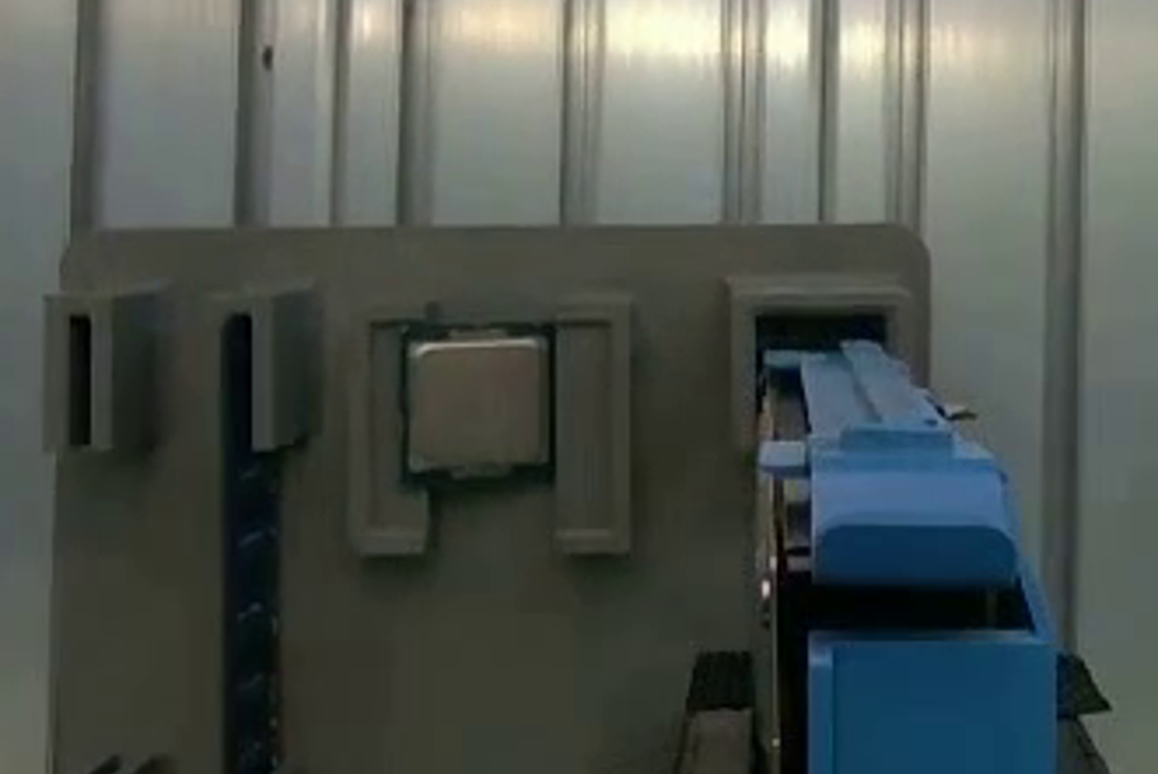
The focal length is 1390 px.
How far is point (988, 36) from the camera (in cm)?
34.6
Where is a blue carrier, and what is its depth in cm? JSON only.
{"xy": [904, 670], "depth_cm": 11.7}
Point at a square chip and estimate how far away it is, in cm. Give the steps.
Location: (477, 408)
Endpoints: (479, 330), (479, 478)
Span in the image = 478 - 330 = 148 px
Real span ≈ 3.4 cm
Distance from the camera = focal length * real span / span in the image = 1390 * 3.4 / 148 = 31.9 cm
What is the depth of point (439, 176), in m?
0.340
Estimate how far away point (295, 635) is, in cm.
32.9
